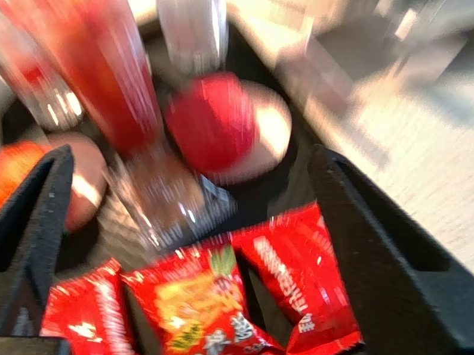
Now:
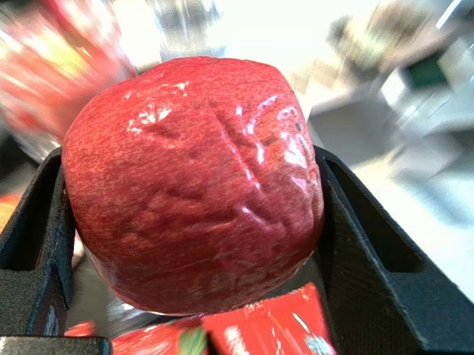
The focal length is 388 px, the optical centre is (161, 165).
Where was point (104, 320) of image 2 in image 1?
[131, 257]
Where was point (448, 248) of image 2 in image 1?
[462, 143]
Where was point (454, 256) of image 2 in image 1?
[470, 150]
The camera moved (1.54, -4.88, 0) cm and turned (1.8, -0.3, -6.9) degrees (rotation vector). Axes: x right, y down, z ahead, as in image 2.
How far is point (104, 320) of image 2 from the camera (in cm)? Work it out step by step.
In image 1: (131, 257)
Lens distortion: small
Without the rotation = (131, 257) rotated by (-1.8, 0.3, 6.9) degrees = (121, 266)
Disparity in y = 266 − 320 = -54 px
Pixels from centre = 266 − 165 = 101 px
Depth = (focal length × move down − pixels from centre × move ahead) ÷ disparity = (388 × (-4.88) − 101 × 0) ÷ (-54) = (-1893.44 − 0) ÷ (-54) = -1893.44 ÷ (-54) = 35.1 cm
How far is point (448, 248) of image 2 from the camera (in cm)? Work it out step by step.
In image 1: (462, 143)
Lens distortion: small
Without the rotation = (462, 143) rotated by (-1.8, 0.3, 6.9) degrees = (465, 192)
Disparity in y = 192 − 248 = -56 px
Pixels from centre = 192 − 165 = 27 px
Depth = (focal length × move down − pixels from centre × move ahead) ÷ disparity = (388 × (-4.88) − 27 × 0) ÷ (-56) = (-1893.44 − 0) ÷ (-56) = -1893.44 ÷ (-56) = 33.8 cm
